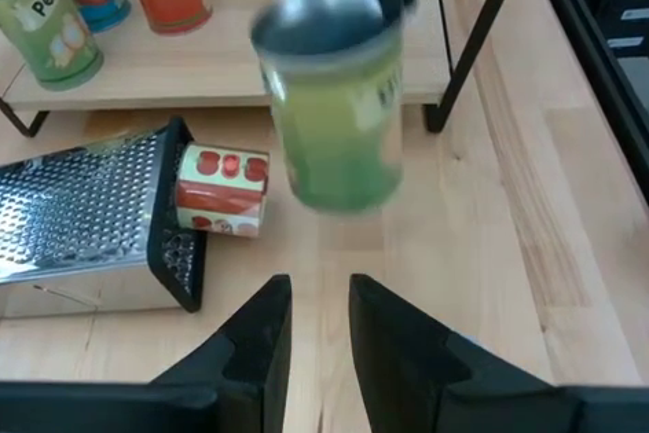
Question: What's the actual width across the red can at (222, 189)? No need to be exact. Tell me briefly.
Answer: 6 cm

